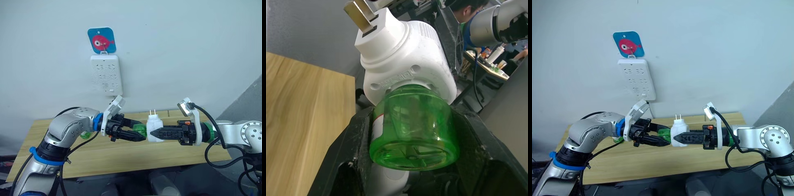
Q1. 4cm — is the translucent green bottle seen at (411,130) closer than that to the camera? Yes or no?
A1. No

Q2. Could you estimate how far point (283,188) is from the camera, in centimetres? Round it.
A2. 25cm

Q3. How far does point (294,102) lie from the point of view of this shot, in centimetres? Round it.
A3. 37cm

Q4. How far is point (394,114) from me, looking through this camera, in centimetres? Round it.
A4. 7cm

Q5. Can you tell if point (394,97) is more than 3.8cm away from the camera? Yes or no?
A5. Yes

Q6. From the camera, how far is point (428,127), in centimetres? Round it.
A6. 7cm

Q7. ok so point (334,104) and point (348,143), which one is further away from the camera in this shot
A7. Point (334,104)

Q8. Find the distance between point (428,127) and point (283,188). I need it in centimetres. Round it.
A8. 29cm

